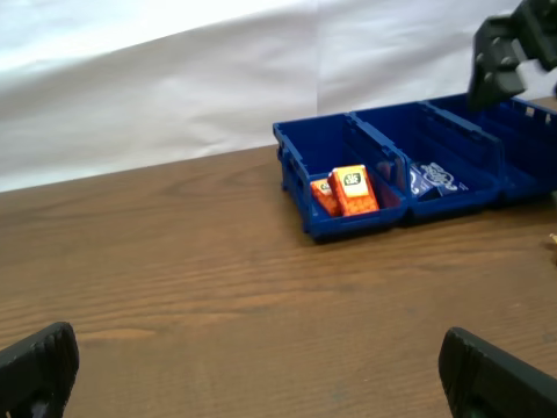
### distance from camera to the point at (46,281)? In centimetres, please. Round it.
about 38 centimetres

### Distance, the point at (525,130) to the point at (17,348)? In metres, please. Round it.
about 0.53 metres

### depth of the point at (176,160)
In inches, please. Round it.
about 24 inches

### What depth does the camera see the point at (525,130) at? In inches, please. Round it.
about 18 inches

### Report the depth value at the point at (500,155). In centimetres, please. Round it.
about 39 centimetres

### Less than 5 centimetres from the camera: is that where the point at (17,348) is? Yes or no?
no

